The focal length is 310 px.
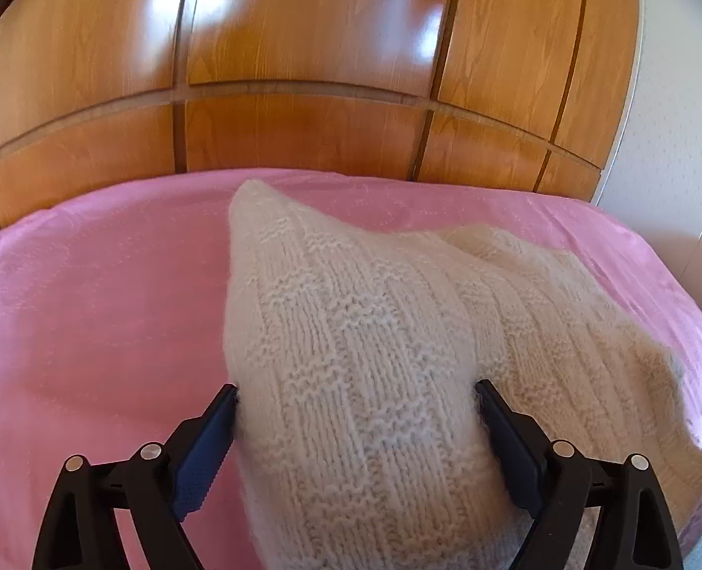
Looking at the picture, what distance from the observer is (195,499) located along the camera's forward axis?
6.3 cm

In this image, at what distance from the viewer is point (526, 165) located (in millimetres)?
609

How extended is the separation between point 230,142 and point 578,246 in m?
0.561

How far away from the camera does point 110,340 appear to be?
0.149 meters

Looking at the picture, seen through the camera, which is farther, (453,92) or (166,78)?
(453,92)

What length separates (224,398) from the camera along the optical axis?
96mm

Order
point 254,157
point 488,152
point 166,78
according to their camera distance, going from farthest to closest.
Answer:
point 488,152
point 254,157
point 166,78

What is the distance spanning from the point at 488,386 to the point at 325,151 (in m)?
0.440

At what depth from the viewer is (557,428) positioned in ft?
0.336

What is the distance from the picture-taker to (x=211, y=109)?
345 mm

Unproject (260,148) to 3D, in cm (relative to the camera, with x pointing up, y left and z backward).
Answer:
(20.5, 13.4, -41.2)

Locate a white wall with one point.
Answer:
(681, 123)

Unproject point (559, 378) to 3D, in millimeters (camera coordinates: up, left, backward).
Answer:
(-44, -102, -120)

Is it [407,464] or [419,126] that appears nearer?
[407,464]

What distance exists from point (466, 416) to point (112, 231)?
356 mm

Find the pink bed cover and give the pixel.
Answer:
(83, 298)

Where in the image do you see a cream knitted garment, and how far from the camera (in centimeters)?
[357, 352], 9.8 centimeters

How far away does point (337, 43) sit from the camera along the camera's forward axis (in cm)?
34.3

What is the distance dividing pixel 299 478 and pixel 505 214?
1.547 feet

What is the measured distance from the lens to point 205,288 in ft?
0.667
